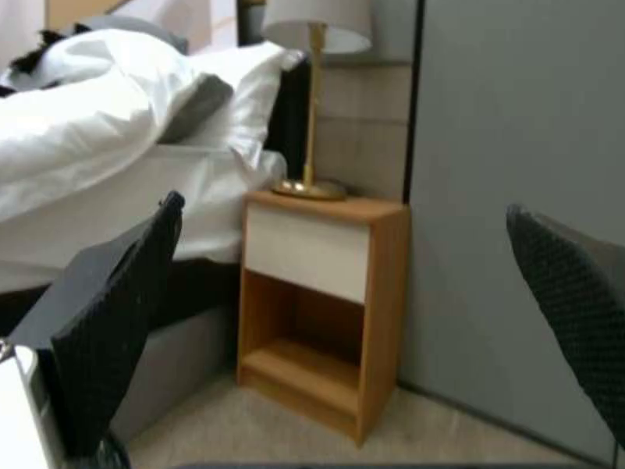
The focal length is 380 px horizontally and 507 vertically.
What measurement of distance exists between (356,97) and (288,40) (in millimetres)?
240

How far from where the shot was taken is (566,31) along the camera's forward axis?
0.869 meters

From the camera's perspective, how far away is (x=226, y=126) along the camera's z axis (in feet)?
3.566

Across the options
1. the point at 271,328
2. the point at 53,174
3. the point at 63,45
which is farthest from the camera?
the point at 271,328

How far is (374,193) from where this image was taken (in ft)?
3.790

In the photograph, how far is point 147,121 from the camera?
2.541 feet

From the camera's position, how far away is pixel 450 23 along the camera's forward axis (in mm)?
996

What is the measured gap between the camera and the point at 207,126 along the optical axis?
42.76 inches

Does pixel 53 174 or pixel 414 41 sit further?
pixel 414 41

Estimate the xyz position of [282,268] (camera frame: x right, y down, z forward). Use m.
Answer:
(-0.077, 0.063, 0.975)

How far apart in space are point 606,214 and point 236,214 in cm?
89.8

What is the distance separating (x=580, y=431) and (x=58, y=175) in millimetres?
1203

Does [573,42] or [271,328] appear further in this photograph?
[271,328]

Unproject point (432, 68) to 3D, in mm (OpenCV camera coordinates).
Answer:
(329, -341, 1030)

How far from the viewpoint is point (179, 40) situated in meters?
1.346

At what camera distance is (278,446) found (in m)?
0.873

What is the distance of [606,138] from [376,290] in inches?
23.05

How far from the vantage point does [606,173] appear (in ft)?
2.809

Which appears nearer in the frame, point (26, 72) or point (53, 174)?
point (53, 174)

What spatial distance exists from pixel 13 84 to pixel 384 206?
2.992ft

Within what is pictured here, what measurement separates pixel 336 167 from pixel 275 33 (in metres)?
0.357

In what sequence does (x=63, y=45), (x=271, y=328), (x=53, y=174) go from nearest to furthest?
(x=53, y=174) < (x=63, y=45) < (x=271, y=328)

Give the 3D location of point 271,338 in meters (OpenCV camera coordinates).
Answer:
(-0.127, 0.239, 1.183)
